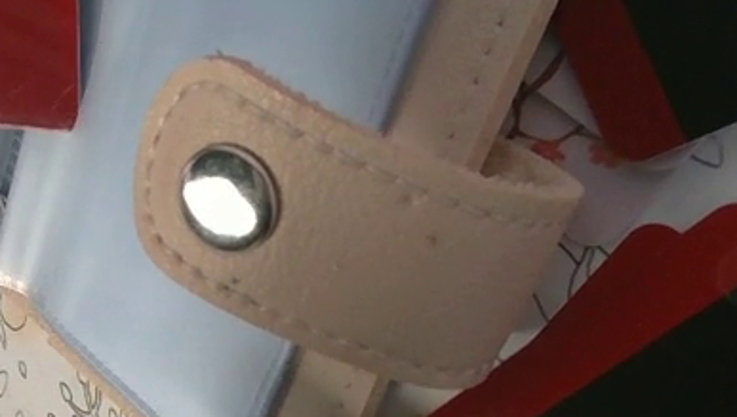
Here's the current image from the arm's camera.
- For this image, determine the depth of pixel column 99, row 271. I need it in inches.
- Roughly 4.7 in.
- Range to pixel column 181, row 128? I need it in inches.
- Roughly 2.8 in.
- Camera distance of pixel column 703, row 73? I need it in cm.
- Roughly 8.1 cm.
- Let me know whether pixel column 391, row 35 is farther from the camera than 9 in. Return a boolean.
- False
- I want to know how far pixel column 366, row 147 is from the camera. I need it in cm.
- Roughly 6.9 cm.
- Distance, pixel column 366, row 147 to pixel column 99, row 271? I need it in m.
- Roughly 0.066 m.
